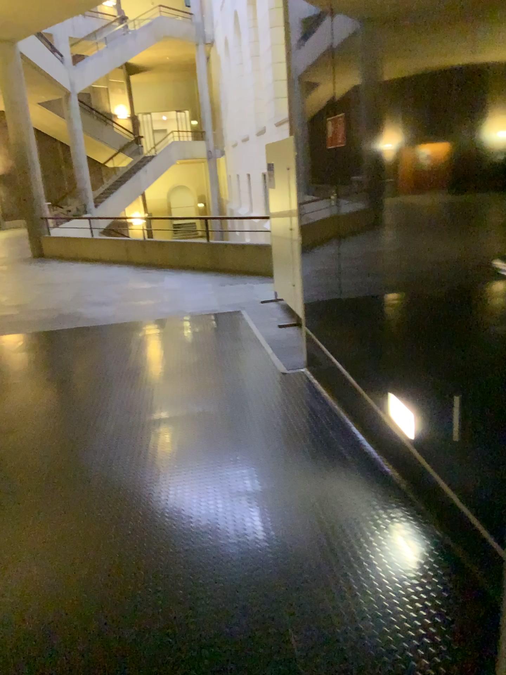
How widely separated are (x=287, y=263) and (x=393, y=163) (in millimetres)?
2347

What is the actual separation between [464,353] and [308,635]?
97 centimetres

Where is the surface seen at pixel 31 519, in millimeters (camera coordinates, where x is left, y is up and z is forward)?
(965, -829, 2447)

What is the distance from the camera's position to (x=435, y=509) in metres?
2.11

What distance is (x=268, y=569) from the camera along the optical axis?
195 cm

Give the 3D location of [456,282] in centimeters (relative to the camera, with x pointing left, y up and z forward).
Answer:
(-64, 15, 175)

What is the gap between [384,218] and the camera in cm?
237

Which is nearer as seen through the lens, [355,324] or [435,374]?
[435,374]

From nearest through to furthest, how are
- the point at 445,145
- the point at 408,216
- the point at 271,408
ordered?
1. the point at 445,145
2. the point at 408,216
3. the point at 271,408

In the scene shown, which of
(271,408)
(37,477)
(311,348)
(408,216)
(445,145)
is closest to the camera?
(445,145)

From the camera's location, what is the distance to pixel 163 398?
3807mm

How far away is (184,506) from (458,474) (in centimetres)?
116

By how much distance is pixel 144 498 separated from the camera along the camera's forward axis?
2514 millimetres

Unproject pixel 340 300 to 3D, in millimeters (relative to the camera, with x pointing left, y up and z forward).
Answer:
(-506, 169, 3205)

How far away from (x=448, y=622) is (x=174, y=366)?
3.10 metres

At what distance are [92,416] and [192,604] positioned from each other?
6.29 feet

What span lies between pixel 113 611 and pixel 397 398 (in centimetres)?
138

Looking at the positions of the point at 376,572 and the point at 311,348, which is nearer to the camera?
the point at 376,572

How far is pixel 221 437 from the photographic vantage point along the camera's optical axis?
3.13 metres

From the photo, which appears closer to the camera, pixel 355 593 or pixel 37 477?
pixel 355 593

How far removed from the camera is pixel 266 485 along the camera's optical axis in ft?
8.35

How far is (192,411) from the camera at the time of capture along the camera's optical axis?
11.7ft

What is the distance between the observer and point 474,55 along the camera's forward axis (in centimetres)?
150
